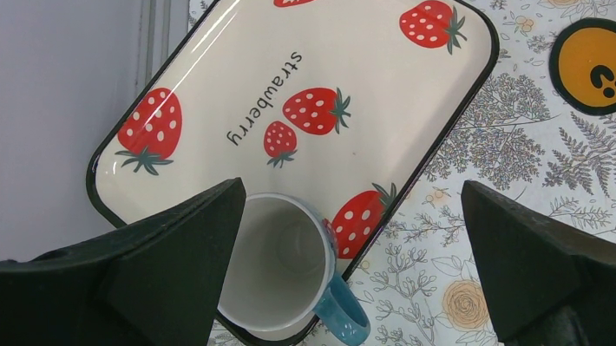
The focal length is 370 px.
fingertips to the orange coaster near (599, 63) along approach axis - 0.186 m
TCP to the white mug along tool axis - 0.019 m
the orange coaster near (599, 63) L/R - Right
